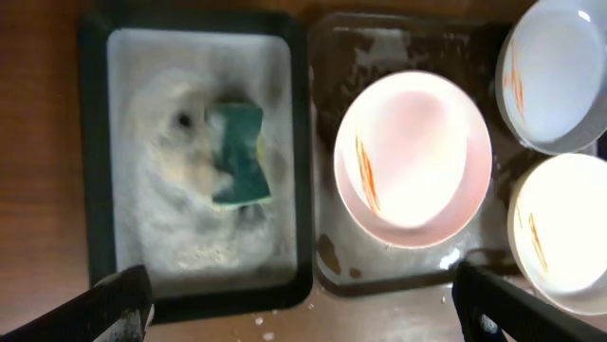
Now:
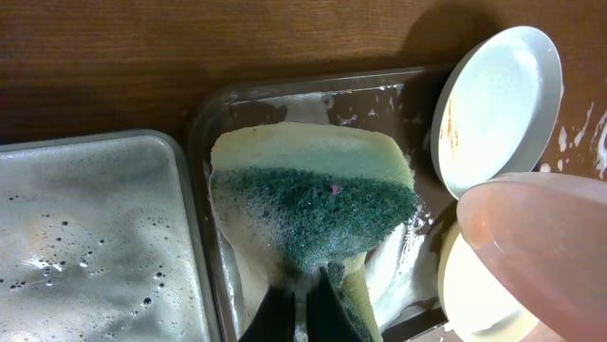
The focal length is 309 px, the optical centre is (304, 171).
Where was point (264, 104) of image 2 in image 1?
[357, 33]
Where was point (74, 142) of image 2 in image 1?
[230, 34]
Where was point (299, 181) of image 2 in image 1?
moved
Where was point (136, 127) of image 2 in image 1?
[269, 34]
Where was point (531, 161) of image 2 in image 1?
[602, 123]
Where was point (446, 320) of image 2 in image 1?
[516, 277]
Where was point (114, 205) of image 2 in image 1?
[245, 84]
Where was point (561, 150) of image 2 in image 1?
out of view
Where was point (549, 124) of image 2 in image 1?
out of view
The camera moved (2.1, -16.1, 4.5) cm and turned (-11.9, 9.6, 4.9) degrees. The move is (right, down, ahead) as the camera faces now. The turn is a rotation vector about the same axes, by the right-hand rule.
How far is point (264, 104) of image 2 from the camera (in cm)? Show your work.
In image 1: (357, 33)
Lens distortion: small
With the camera's turn undone = (357, 33) rotated by (11.9, -9.6, -4.9) degrees = (292, -53)
Parallax in y = -53 - 104 = -157 px
Pixels from centre = -53 - 171 = -224 px
Depth = (focal length · move down - pixels from centre · move ahead) / parallax = (309 · (-16.1) - (-224) · 4.5) / (-157) = (-4974.9 - (-1008)) / (-157) = -3966.9 / (-157) = 25.3 cm
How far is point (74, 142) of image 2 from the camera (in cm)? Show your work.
In image 1: (230, 34)
Lens distortion: small
With the camera's turn undone = (230, 34) rotated by (11.9, -9.6, -4.9) degrees = (141, -54)
Parallax in y = -54 - 142 = -196 px
Pixels from centre = -54 - 171 = -225 px
Depth = (focal length · move down - pixels from centre · move ahead) / parallax = (309 · (-16.1) - (-225) · 4.5) / (-196) = (-4974.9 - (-1012.5)) / (-196) = -3962.4 / (-196) = 20.2 cm
